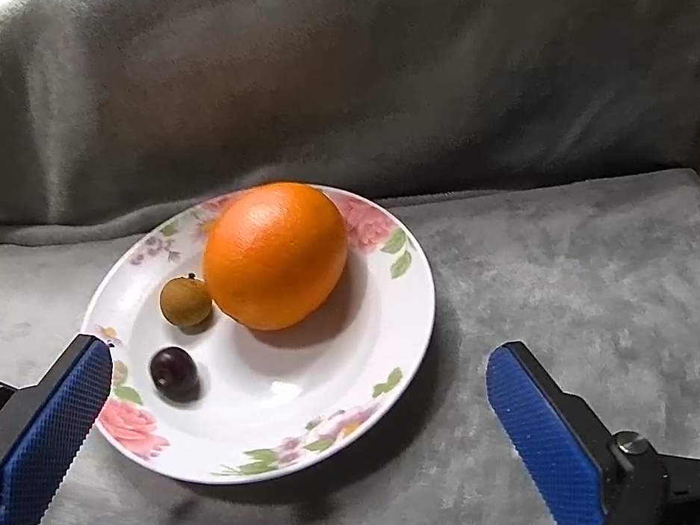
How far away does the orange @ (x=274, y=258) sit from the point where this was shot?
Along the camera's viewing axis, the orange @ (x=274, y=258) is 19.7 cm out.
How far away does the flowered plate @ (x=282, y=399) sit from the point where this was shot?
Along the camera's viewing axis, the flowered plate @ (x=282, y=399) is 19.9 cm out.
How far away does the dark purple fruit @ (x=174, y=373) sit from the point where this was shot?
Along the camera's viewing axis, the dark purple fruit @ (x=174, y=373) is 20.2 cm out.
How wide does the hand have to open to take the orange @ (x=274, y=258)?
Edge to edge, the orange @ (x=274, y=258) spans 6.2 cm.
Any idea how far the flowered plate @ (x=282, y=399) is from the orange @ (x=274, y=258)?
The direct distance between the flowered plate @ (x=282, y=399) and the orange @ (x=274, y=258) works out to 6.6 cm.
